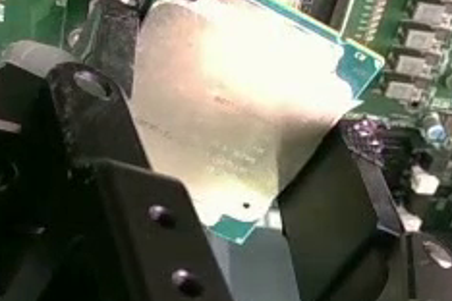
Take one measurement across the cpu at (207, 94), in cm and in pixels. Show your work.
Actual span ≈ 3.9 cm
Edge pixels: (136, 55), (312, 152)
Span in the image = sqrt((312 - 136)^2 + (152 - 55)^2) = 201 px
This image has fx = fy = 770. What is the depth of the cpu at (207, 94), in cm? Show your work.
Distance = focal length * actual span / span in the image = 770 * 3.9 / 201 = 14.9 cm
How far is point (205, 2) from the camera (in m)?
0.132
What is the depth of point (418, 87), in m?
0.283
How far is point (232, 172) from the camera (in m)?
0.152
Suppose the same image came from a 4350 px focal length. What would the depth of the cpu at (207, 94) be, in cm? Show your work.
Distance = focal length * actual span / span in the image = 4350 * 3.9 / 201 = 84.4 cm
